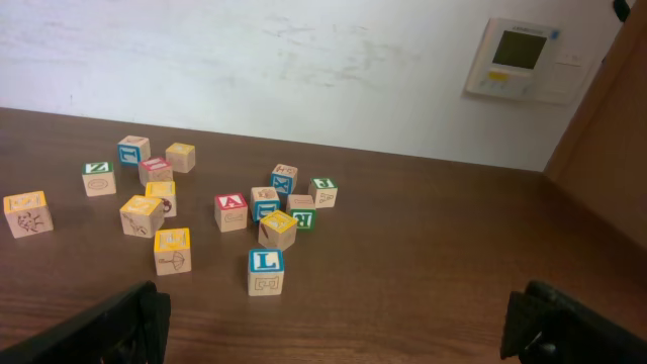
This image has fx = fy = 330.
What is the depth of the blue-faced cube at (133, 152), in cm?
46.2
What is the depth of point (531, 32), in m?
0.58
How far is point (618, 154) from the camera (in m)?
0.57
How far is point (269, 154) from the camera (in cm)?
56.9
